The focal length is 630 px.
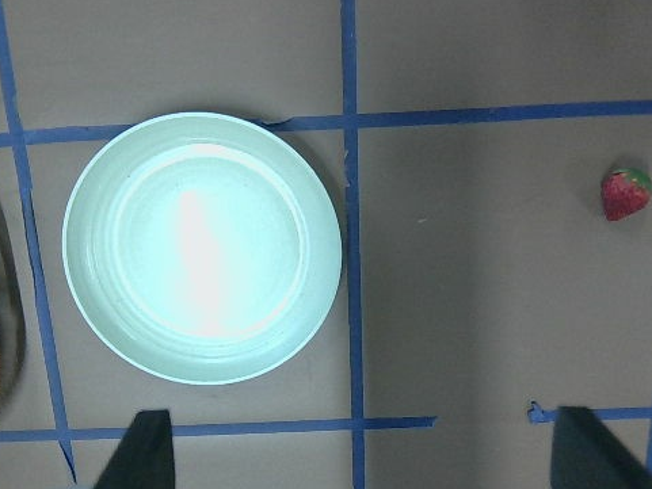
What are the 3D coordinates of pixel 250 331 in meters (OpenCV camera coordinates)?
(-0.057, 0.066, 0.477)

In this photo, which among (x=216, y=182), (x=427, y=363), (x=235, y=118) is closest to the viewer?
(x=235, y=118)

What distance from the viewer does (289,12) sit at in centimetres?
43.5

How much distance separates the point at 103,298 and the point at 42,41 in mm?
184

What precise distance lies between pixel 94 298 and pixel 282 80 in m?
0.207

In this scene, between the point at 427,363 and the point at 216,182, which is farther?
the point at 427,363

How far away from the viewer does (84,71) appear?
1.448ft

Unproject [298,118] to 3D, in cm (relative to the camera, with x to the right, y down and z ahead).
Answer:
(-1.9, -8.8, 45.0)

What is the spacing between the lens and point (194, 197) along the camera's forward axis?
1.493 ft

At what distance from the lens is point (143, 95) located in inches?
17.54

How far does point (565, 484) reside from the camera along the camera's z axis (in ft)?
0.443

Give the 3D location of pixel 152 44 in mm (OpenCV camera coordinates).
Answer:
(-119, -137, 438)

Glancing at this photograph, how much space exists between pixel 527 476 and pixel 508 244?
199 millimetres

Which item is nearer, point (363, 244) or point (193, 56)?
point (193, 56)

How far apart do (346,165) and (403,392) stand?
0.605 ft

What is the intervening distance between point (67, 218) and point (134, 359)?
11.3cm

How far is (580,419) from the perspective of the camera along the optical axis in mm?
133

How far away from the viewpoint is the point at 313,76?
44.4cm

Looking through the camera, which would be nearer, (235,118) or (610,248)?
(235,118)

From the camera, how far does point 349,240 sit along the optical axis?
1.545 feet

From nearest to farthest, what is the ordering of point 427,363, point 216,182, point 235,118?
point 235,118, point 216,182, point 427,363

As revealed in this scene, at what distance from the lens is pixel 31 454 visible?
509 millimetres

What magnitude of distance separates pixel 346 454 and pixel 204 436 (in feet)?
0.383
